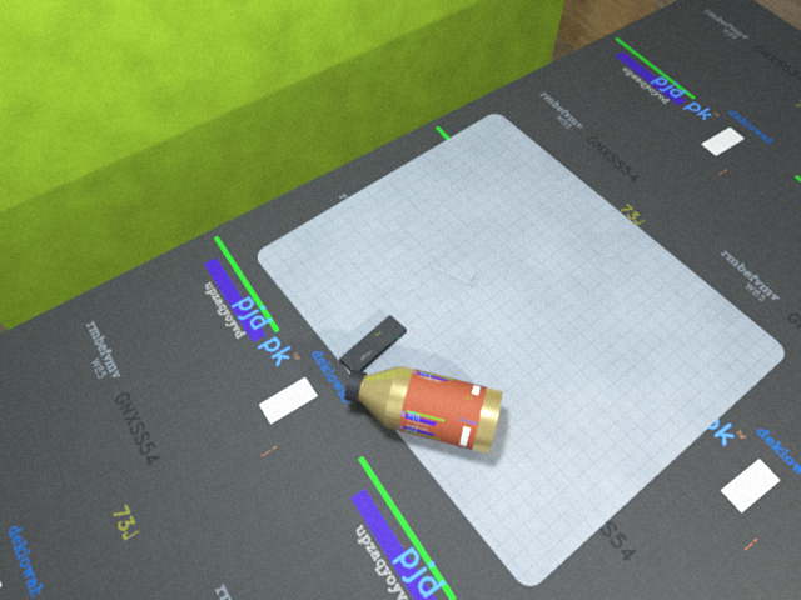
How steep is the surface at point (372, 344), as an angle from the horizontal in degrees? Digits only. 0
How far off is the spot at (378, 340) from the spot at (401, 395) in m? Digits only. 0.097
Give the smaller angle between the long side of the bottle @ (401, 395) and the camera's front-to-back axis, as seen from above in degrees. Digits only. 74
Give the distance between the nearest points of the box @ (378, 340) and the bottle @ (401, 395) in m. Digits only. 0.015
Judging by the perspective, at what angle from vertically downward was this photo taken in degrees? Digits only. 31
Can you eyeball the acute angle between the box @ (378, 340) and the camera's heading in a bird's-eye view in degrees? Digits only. 45
